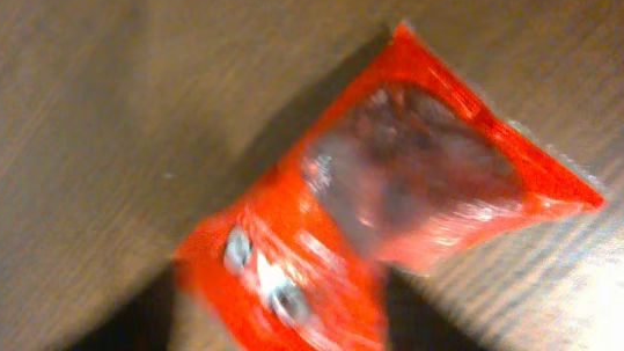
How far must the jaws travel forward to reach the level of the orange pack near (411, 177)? 0.079 metres.
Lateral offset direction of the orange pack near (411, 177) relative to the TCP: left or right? Right.
